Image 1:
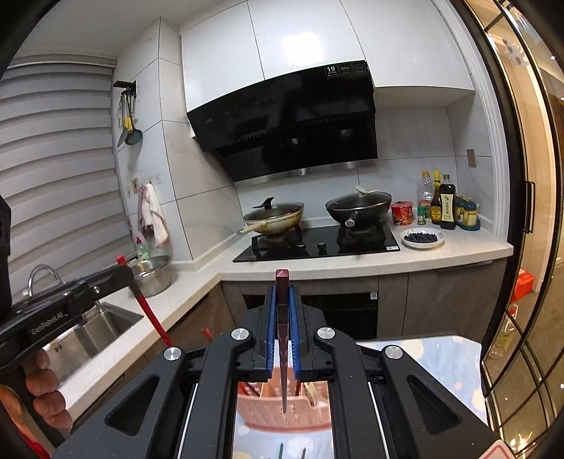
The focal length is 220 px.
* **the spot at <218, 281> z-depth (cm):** 94
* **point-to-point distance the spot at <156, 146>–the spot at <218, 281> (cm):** 72
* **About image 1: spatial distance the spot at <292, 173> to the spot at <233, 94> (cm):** 60
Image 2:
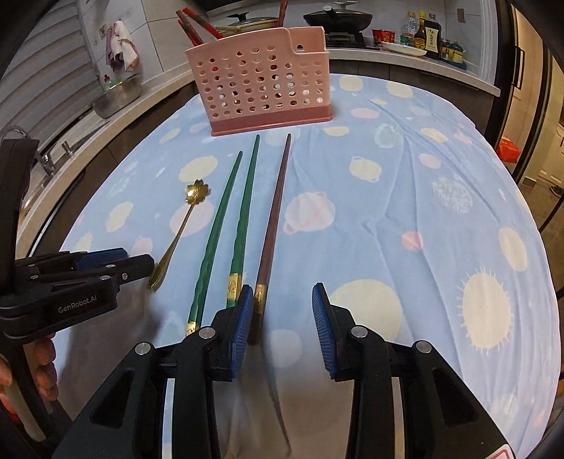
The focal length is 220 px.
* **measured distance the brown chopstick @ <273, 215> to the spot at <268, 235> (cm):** 2
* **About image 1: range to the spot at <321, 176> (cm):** 126
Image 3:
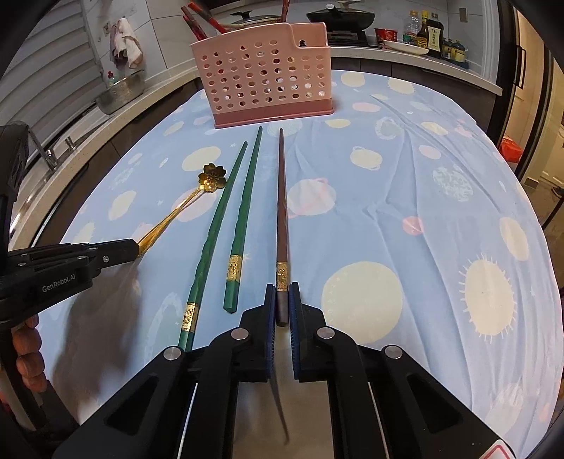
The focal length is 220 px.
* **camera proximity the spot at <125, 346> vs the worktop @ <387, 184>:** spot at <125, 346>
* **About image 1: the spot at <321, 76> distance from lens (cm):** 72
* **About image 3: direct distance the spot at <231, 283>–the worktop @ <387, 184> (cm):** 15
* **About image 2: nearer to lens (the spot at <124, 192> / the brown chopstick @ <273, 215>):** brown chopstick @ <273, 215>
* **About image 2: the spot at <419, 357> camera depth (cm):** 6
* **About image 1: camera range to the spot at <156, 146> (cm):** 86
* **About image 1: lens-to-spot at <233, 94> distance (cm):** 84
